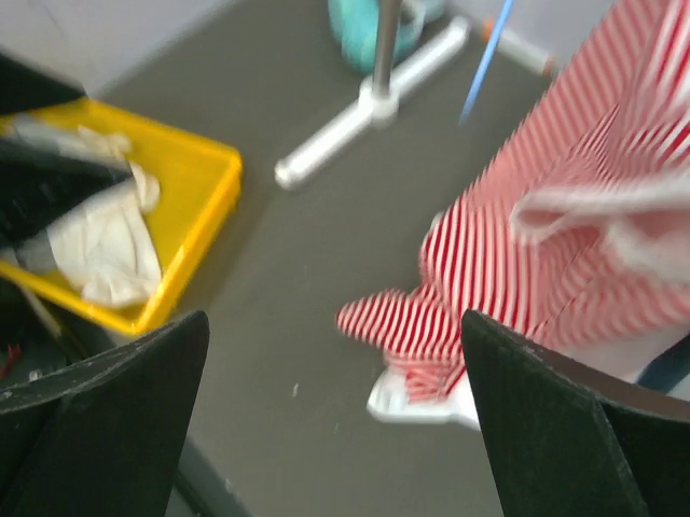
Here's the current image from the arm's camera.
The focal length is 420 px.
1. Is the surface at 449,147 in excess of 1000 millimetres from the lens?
Nope
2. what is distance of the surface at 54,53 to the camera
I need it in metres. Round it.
0.64 metres
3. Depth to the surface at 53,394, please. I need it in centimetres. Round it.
8 centimetres
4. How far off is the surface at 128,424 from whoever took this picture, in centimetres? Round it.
9 centimetres
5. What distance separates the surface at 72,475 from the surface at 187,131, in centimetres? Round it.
62 centimetres
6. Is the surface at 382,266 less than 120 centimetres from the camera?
Yep
